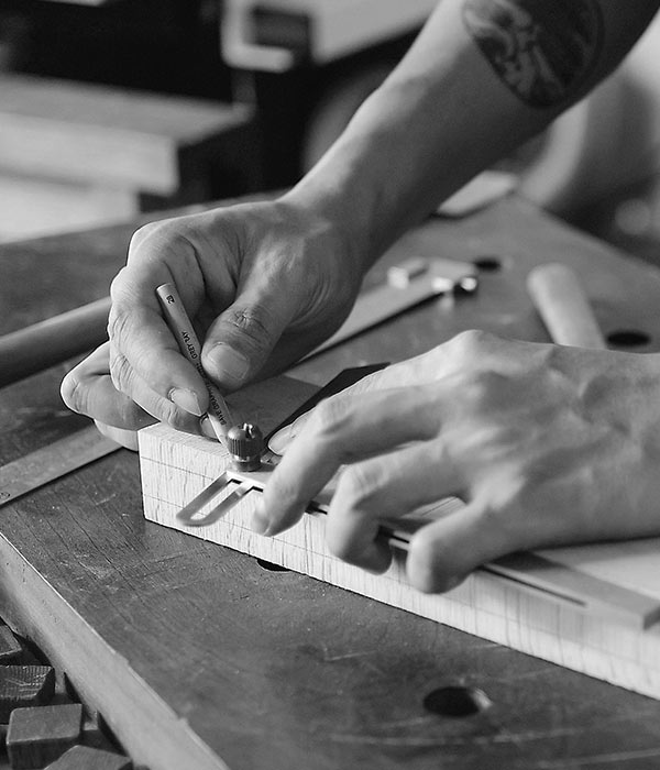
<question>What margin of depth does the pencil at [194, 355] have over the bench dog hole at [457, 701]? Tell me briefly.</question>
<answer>11.1 centimetres, approximately.</answer>
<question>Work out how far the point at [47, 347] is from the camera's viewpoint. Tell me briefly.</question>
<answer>91.1 centimetres.</answer>
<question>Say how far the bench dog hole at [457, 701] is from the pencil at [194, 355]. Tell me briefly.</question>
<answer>It comes to 21.2 centimetres.</answer>
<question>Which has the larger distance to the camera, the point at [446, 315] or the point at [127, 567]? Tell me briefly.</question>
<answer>That would be the point at [446, 315].</answer>
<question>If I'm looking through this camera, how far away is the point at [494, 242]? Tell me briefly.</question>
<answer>Depth: 114.6 centimetres.</answer>
